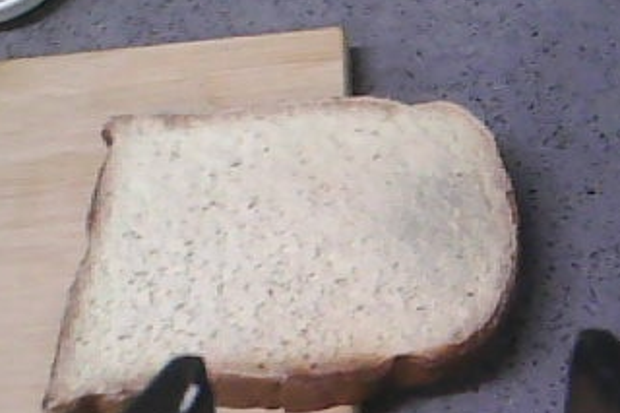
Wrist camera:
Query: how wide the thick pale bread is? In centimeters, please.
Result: 13.6
